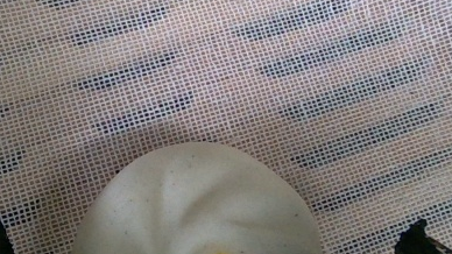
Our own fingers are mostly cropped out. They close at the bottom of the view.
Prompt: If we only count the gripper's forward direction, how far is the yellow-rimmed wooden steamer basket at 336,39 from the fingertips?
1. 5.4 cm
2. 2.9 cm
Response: 1.

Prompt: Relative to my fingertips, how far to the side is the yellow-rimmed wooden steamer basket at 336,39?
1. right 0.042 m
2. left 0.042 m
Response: 1.

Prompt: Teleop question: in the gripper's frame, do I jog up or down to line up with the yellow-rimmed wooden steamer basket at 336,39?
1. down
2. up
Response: 2.

